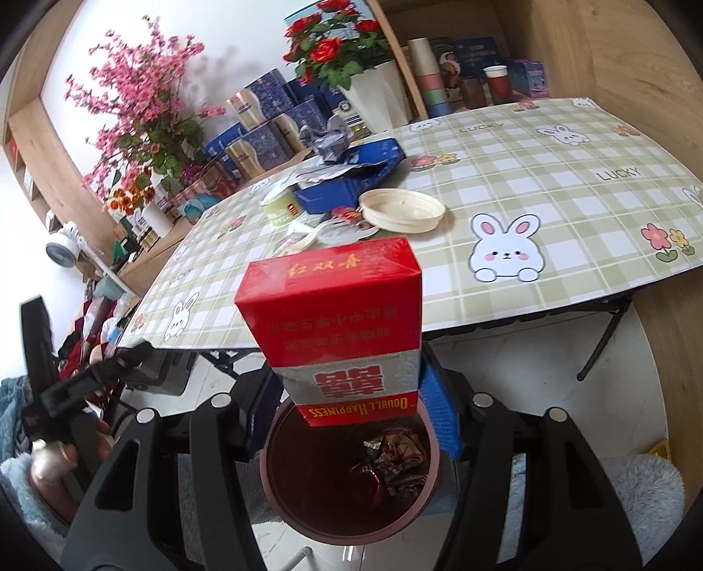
**In the real world, how wide is the red cigarette pack?**
0.055 metres.

**Is the red cigarette pack nearer the camera than the brown trash bin, or is it the reverse?**
The red cigarette pack.

**What's the as-the-crow-flies distance from the brown trash bin seen at (281, 496) to the red cigarette pack seen at (338, 325)?**
0.367 metres.

